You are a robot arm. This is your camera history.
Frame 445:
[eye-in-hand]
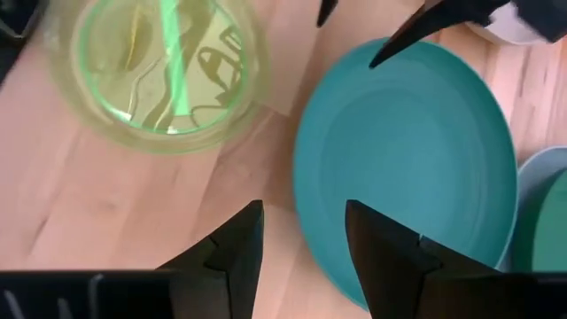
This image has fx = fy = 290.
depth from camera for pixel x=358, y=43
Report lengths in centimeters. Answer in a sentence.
The depth is 28.8cm.
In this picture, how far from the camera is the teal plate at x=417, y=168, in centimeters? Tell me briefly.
Estimated at 29.8cm.
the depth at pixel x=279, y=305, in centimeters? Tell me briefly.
24.4cm from the camera.
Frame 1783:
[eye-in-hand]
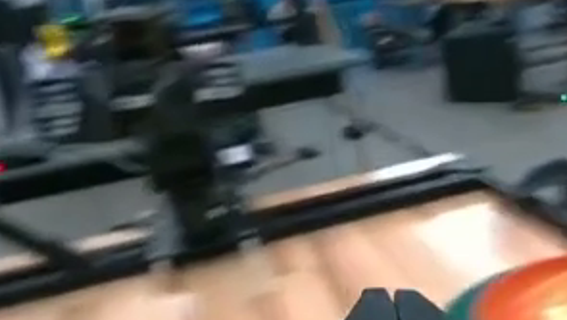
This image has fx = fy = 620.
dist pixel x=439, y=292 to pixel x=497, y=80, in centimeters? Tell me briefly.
Around 452.9cm, point to point.
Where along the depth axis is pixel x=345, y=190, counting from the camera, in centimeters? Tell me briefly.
Roughly 83.4cm.
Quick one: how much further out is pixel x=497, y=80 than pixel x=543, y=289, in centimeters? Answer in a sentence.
It's 433.7cm farther away.
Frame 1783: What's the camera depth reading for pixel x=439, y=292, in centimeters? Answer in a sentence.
It's roughly 56.4cm from the lens.
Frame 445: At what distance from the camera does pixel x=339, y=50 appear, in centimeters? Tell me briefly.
Somewhere near 28.0cm.
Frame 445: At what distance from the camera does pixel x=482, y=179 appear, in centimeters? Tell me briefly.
Around 31.0cm.
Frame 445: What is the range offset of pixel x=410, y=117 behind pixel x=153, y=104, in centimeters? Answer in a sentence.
It's 7.6cm deeper.
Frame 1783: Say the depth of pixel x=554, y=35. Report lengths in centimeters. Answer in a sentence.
It's 532.7cm away.
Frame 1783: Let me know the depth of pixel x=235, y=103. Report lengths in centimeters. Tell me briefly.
Roughly 59.3cm from the viewpoint.
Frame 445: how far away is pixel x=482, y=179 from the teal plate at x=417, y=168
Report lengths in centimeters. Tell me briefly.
Straight line: 8.0cm.
